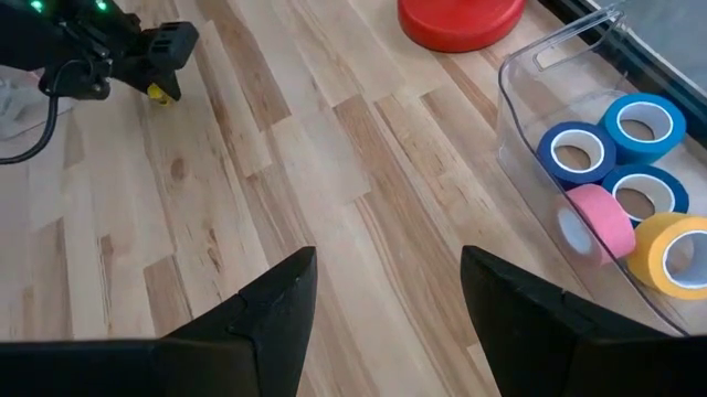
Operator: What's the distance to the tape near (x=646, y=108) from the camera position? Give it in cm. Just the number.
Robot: 31.7
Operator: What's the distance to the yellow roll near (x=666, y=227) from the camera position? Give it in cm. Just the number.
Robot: 25.1
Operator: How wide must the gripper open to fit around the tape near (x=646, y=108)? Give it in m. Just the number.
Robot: 0.061
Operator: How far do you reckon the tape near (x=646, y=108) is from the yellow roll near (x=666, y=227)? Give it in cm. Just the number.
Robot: 12.7
